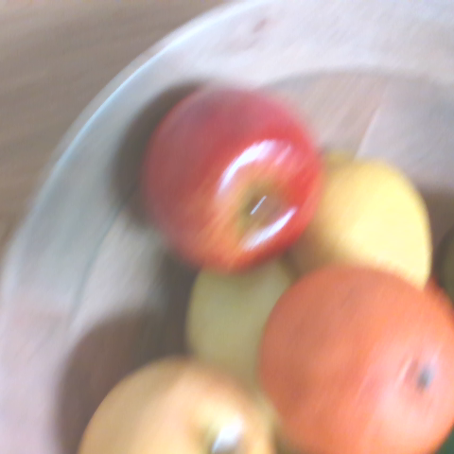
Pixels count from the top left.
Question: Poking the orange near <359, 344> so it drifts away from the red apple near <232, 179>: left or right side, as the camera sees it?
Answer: left

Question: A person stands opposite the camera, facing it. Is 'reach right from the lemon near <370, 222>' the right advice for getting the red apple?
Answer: yes

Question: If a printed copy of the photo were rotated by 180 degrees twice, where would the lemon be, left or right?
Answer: right

